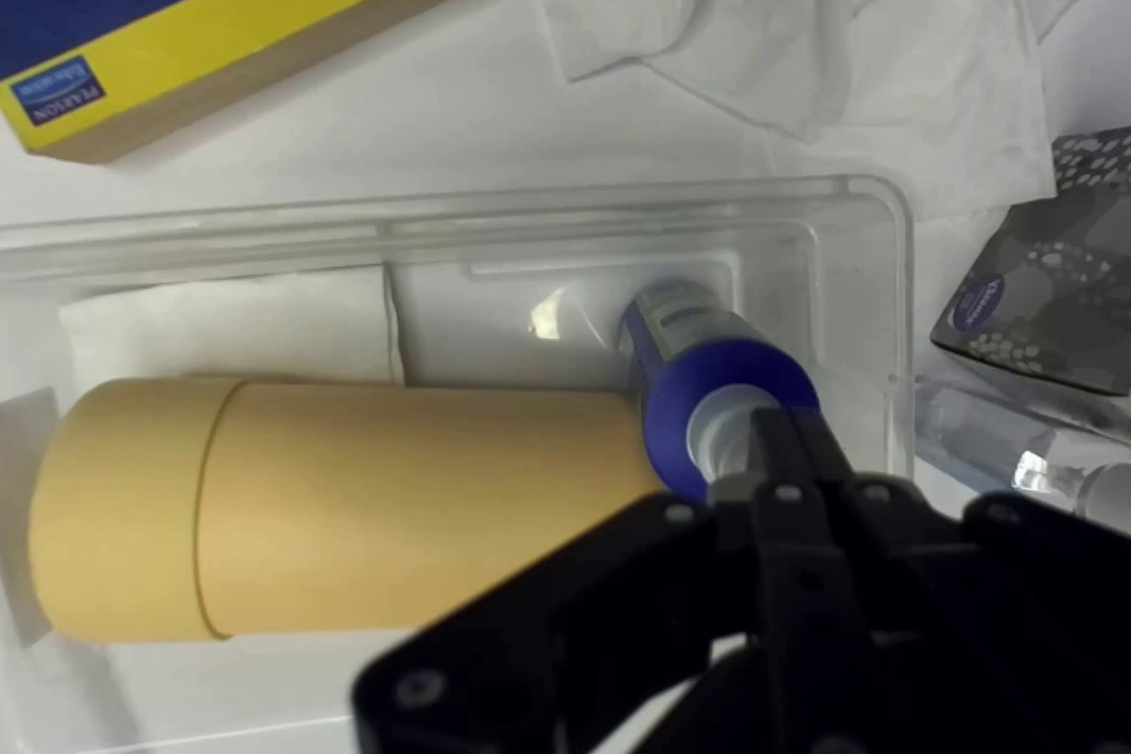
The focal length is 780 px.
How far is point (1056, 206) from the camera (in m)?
0.335
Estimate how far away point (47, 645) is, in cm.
30.7
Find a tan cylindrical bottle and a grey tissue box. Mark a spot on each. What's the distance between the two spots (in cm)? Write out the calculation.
Tan cylindrical bottle: at (382, 510), depth ≈ 26.1 cm
Grey tissue box: at (1114, 246), depth ≈ 28.9 cm
Offset across the image ≈ 27.9 cm
Depth offset = 28.9 - 26.1 = 2.8 cm
Distance = sqrt(offset across the image^2 + depth offset^2) = sqrt(27.9^2 + 2.8^2) = 28.0 cm
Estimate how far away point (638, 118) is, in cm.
33.7
